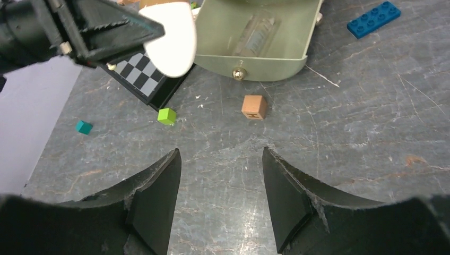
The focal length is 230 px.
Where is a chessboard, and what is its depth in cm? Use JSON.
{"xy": [154, 87], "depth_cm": 47.4}
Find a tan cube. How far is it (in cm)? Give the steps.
Position in the image: (255, 103)
Edges: (242, 107), (266, 107)
Apparent size = 266 - 242 = 24 px
Physical size ≈ 4.1 cm
Distance = focal length × physical size / apparent size = 230 × 4.1 / 24 = 39.3 cm
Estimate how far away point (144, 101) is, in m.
0.472
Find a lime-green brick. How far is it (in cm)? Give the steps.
Position in the image: (166, 114)
Edges: (158, 116), (176, 116)
Apparent size = 176 - 158 = 18 px
Physical size ≈ 3.5 cm
Distance = focal length × physical size / apparent size = 230 × 3.5 / 18 = 44.7 cm
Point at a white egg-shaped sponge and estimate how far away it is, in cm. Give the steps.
Position in the image: (171, 50)
Edges: (144, 44), (196, 36)
Apparent size = √((196 - 144)² + (44 - 36)²) = 53 px
Physical size ≈ 5.8 cm
Distance = focal length × physical size / apparent size = 230 × 5.8 / 53 = 25.2 cm
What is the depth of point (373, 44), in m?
0.344
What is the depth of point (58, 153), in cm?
61.5
